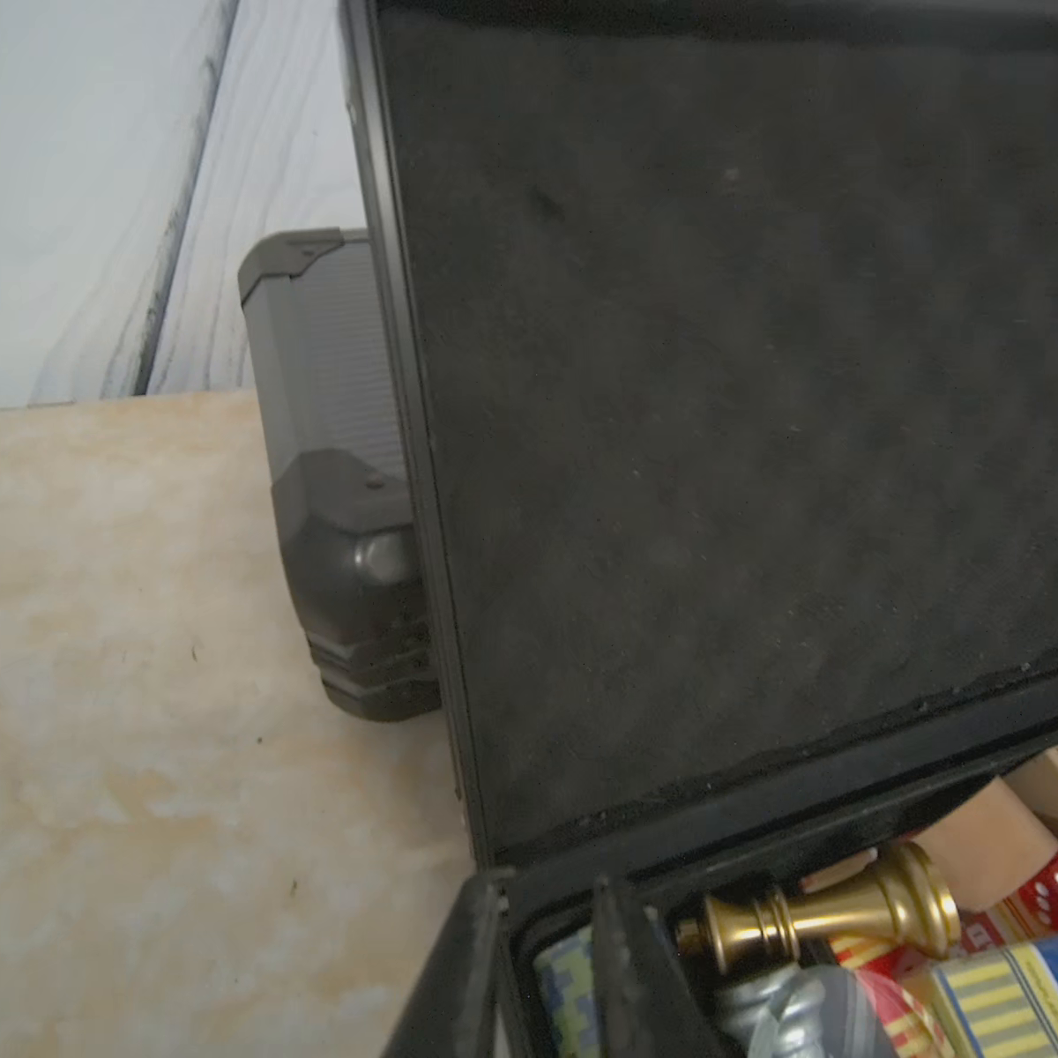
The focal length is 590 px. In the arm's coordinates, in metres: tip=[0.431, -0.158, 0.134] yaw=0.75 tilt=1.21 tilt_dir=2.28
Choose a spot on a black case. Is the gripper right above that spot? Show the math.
Black case: pixel (823, 280)
Where the gripper would land: (489, 1003)
Gap right in the image: about 0.073 m
Gap up in the image: about 0.123 m
Image right, in the arm's axes = (cos(yaw), sin(yaw)) = (cos(0.75), sin(0.75)) = (0.732, 0.682)
Image up, in the arm's axes = (-sin(yaw), cos(yaw)) = (-0.682, 0.732)
Move = gap right * image right + gap up * image up = 0.073 * (0.732, 0.682) + 0.123 * (-0.682, 0.732) = (-0.030, 0.140) m
Target = tip + move = (0.431, -0.158) + (-0.030, 0.140) = (0.401, -0.018) m
Distance to move = sqrt((-0.030)^2 + 0.140^2) = 0.143 m
Lined up (within 0.02 m)? 0.143 >= 0.02, so no
